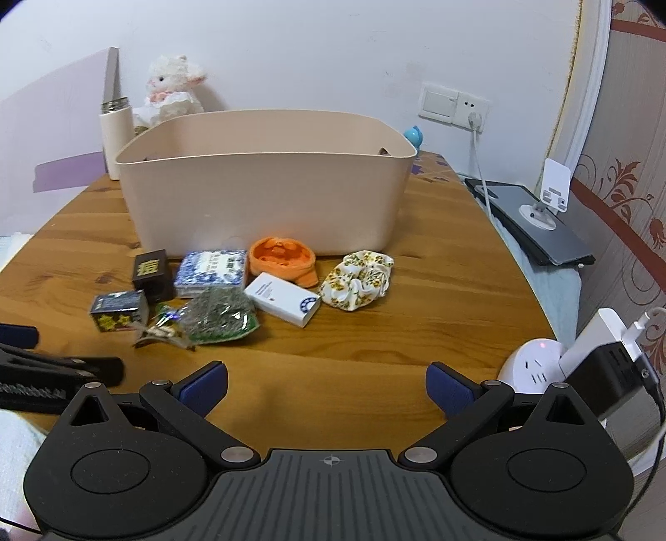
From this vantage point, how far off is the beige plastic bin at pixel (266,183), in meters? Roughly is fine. 0.25
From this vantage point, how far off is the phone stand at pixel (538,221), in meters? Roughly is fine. 0.57
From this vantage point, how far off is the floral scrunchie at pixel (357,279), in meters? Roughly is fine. 0.27
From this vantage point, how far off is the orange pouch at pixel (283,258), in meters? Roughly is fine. 0.30
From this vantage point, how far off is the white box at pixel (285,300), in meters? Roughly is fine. 0.26
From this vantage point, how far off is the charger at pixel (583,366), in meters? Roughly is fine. 0.14
